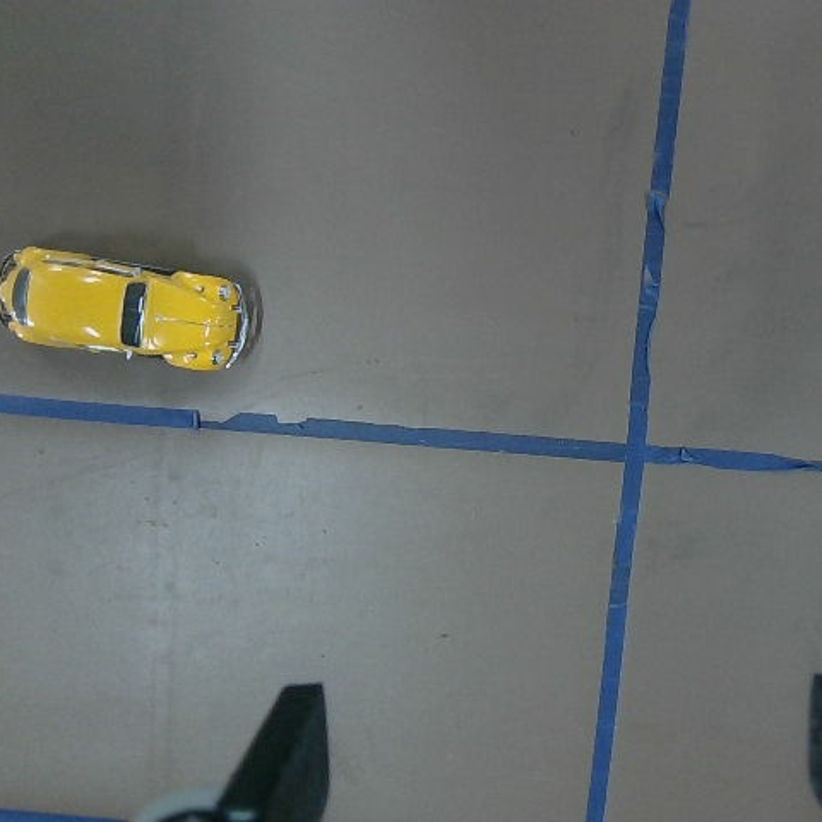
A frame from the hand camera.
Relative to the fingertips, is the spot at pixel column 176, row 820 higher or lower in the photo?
lower
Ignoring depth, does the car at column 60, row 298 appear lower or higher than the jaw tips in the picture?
higher
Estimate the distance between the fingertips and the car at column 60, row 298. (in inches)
~13.0 in
